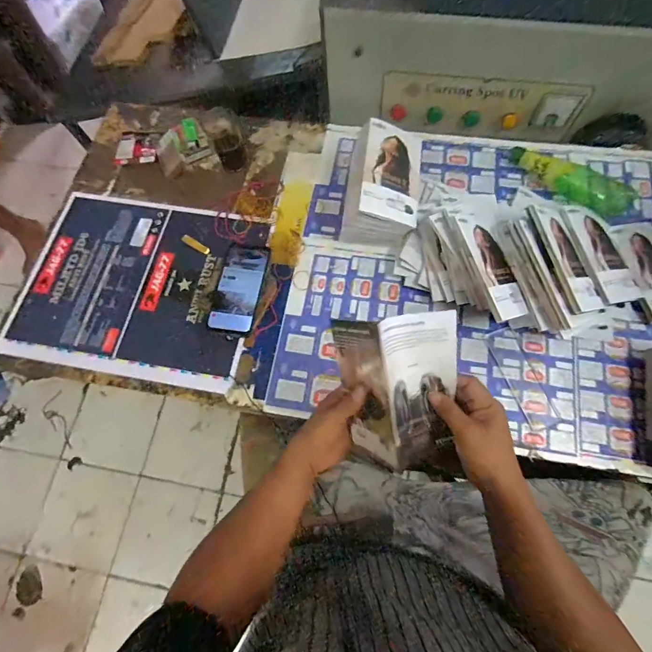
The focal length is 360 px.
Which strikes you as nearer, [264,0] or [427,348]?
[427,348]

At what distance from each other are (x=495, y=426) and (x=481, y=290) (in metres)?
0.23

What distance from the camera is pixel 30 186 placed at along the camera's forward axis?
1868mm

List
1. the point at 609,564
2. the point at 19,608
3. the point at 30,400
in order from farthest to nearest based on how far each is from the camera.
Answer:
the point at 30,400 > the point at 19,608 > the point at 609,564

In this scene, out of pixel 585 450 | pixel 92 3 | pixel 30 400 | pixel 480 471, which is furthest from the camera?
pixel 92 3

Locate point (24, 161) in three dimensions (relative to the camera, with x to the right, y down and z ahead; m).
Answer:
(-1.496, -0.817, 1.845)

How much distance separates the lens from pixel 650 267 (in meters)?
0.60

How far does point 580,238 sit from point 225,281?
23.03 inches

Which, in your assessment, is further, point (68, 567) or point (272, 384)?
point (68, 567)

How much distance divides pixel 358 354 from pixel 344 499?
24.4 centimetres

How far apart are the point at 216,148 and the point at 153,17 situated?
2.656ft

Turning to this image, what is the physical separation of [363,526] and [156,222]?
0.65m

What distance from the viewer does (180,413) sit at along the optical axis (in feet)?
4.30

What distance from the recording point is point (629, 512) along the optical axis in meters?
0.50

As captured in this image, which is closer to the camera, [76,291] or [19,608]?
[76,291]

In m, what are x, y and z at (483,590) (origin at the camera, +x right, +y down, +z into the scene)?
(0.185, 0.311, 0.412)

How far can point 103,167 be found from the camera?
0.75 metres

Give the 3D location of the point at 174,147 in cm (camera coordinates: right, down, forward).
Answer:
(-30.5, -35.8, 74.0)

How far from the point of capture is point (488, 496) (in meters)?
0.39

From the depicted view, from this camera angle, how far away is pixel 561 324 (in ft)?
1.72

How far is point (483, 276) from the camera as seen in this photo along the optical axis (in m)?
0.53

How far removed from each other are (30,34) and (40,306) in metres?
1.88

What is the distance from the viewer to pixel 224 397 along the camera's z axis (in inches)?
22.95
